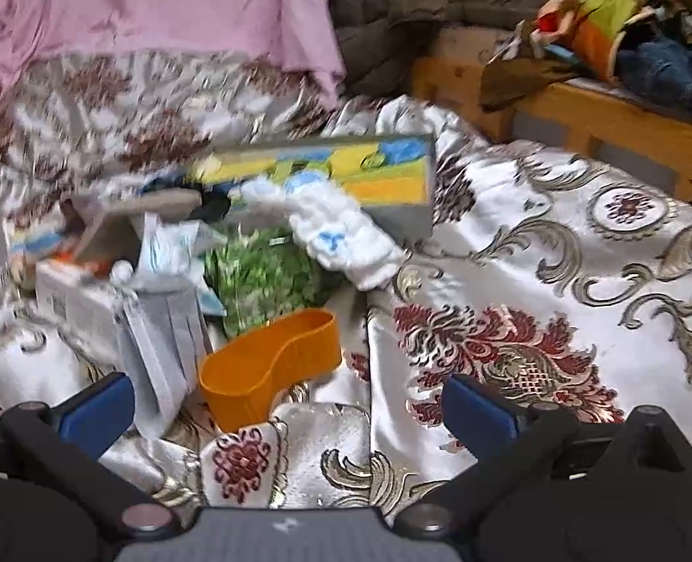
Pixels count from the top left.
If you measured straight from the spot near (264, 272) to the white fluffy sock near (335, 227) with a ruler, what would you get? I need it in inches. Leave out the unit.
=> 2.7
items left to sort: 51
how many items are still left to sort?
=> there are 51 items left to sort.
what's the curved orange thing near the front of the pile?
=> it looks like an open, curved plastic container with a pinched-in side.
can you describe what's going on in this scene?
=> a jumble of items is piled on a shiny, floral-patterned cover, including a box, something white and fluffy, and a green leafy-looking bundle. a pink cloth hangs at the back, and there's a wooden frame with more stuff on it at the upper right.
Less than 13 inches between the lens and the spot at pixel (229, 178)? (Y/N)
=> N.
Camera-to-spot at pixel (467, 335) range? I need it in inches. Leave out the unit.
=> 14.1
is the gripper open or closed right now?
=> it's open
